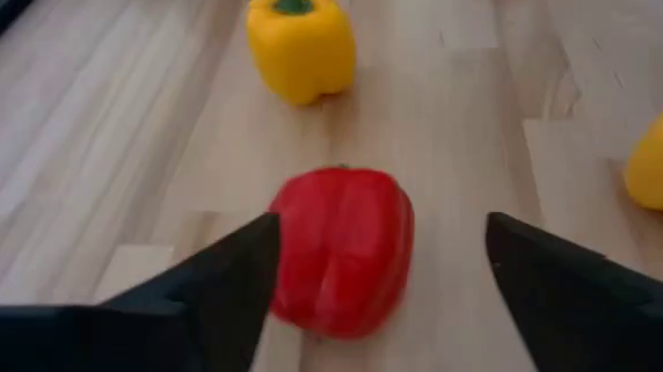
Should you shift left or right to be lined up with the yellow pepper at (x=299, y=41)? left
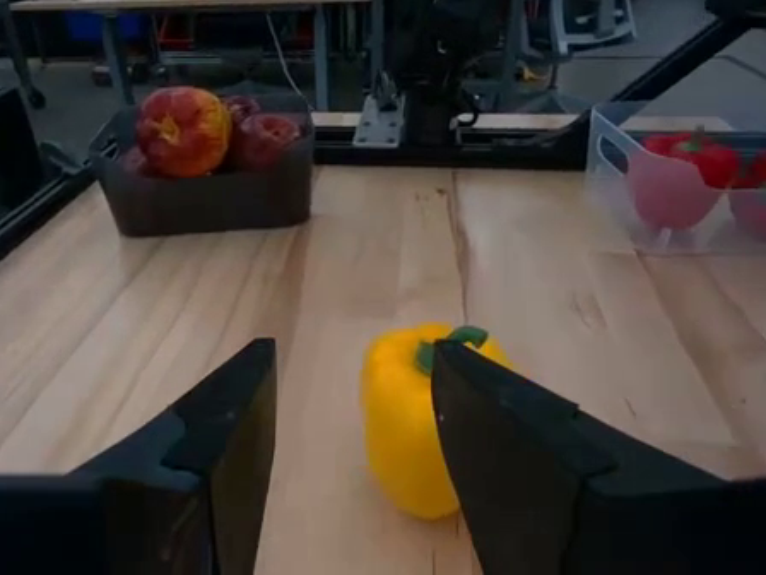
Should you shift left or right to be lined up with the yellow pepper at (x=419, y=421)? right
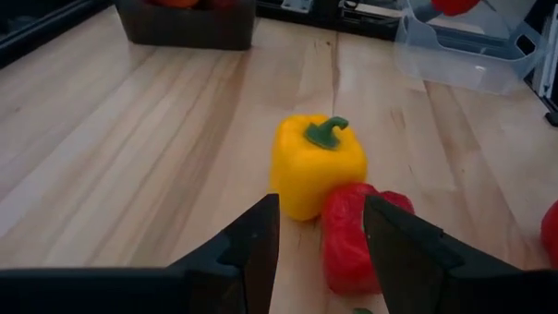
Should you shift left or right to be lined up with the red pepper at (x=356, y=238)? right
